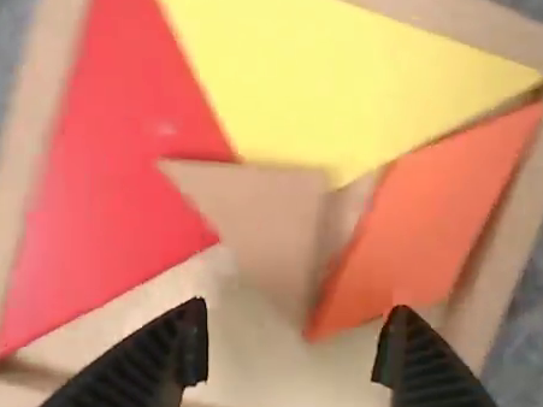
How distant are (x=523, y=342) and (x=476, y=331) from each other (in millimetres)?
19

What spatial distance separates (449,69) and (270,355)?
0.258 feet

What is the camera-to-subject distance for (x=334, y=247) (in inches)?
5.08

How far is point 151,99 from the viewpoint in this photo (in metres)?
0.116

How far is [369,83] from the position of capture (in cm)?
12.2

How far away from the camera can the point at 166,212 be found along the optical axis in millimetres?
119

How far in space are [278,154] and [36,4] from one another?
0.205 ft

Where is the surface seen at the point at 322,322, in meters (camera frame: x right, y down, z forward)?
(0.012, 0.028, 0.127)

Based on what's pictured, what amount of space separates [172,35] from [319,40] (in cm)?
3.1

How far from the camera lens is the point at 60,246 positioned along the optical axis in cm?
11.7

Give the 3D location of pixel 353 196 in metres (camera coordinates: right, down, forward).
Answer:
(0.019, -0.002, 0.128)

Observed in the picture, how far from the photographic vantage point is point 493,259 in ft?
0.427

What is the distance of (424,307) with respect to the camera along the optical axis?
0.133 m

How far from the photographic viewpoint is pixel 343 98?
12.2 cm

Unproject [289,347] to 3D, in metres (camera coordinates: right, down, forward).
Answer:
(0.005, 0.036, 0.134)

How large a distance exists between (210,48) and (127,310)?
0.063 metres

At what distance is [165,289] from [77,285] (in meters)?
0.020

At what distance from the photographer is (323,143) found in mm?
122
